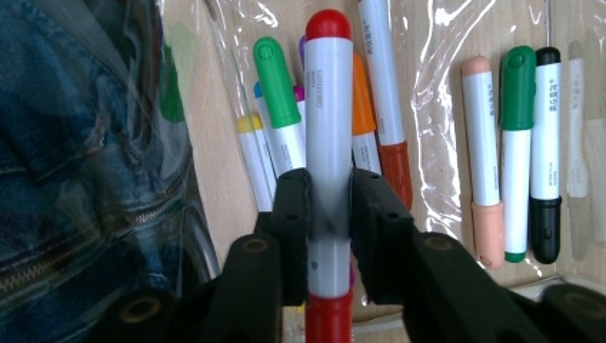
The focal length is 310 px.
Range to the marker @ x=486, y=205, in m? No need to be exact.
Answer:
~0.19 meters
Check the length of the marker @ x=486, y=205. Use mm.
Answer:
~136 millimeters
